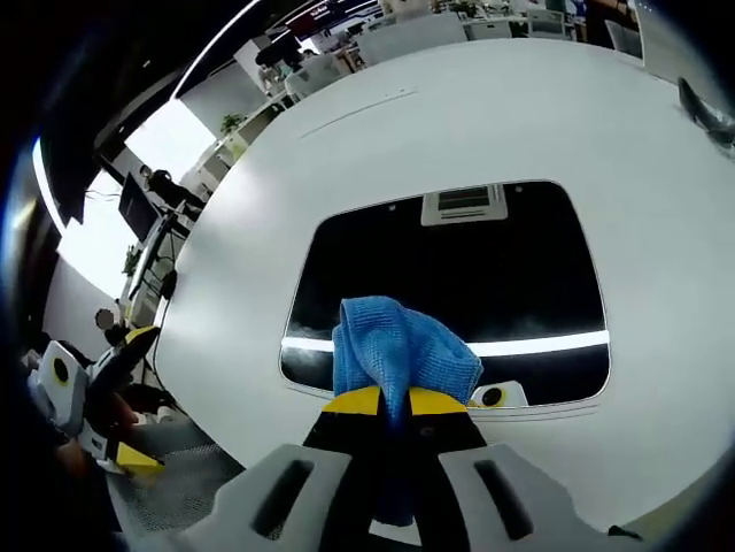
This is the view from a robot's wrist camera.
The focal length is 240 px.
Question: What's the range from the camera to point (495, 152)? Roughly is fine.
Answer: 19 centimeters.

Question: Depth of the cleaning cloth at (402, 351) from the viewer? Roughly is fine.
Answer: 11 centimeters.

Question: Point (229, 296) or point (292, 349), farther from camera?
Answer: Point (229, 296).

